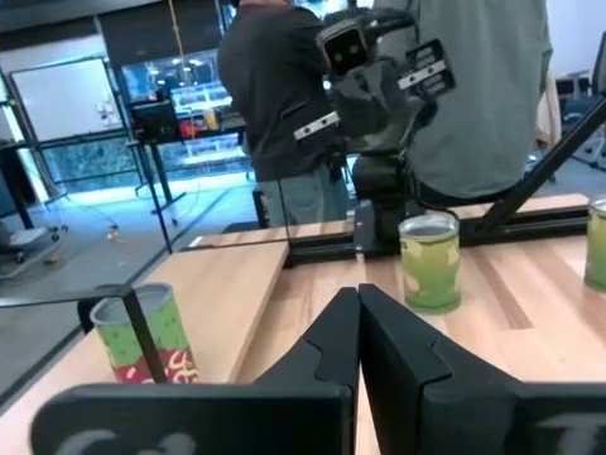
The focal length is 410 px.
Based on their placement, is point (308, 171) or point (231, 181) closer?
point (308, 171)

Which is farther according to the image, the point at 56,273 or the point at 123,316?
the point at 56,273

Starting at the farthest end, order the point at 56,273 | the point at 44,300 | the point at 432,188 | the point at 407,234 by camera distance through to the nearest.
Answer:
the point at 56,273 → the point at 432,188 → the point at 407,234 → the point at 44,300

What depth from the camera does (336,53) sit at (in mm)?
427

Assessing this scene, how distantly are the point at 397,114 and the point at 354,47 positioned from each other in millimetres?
85

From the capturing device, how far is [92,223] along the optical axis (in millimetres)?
4110

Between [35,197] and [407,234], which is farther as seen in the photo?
[35,197]

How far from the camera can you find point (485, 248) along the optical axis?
1.988 feet

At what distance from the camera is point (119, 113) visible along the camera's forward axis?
12.523 feet

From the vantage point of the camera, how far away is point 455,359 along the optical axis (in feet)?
0.212

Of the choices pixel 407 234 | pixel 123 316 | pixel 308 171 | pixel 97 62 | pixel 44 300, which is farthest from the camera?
pixel 97 62

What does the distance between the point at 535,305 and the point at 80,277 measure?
3.045 metres

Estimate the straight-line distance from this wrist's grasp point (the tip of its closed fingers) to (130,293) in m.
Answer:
0.167

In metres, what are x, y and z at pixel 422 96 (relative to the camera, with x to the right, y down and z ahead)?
(0.128, -0.140, 0.433)

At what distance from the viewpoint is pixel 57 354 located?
2056mm

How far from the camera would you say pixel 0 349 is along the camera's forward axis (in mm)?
2180

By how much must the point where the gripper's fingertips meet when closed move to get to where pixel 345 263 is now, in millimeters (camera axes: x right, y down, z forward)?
(53, 36, 529)

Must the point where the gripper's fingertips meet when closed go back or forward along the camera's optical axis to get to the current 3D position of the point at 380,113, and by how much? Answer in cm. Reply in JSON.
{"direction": "forward", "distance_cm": 29.2}

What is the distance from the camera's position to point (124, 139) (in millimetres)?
3931

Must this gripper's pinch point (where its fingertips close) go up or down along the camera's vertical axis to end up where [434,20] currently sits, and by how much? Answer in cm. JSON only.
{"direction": "up", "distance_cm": 38.3}

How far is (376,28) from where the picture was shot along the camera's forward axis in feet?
1.383

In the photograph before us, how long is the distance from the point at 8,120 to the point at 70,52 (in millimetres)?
841

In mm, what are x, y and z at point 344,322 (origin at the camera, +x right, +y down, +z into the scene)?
(8, 19, 81)

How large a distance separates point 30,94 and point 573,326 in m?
4.571

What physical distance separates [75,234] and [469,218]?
3.970 m

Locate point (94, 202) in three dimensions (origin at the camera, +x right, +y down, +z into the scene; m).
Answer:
(-2.065, -0.244, 4.106)

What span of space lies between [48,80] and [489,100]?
4163 millimetres
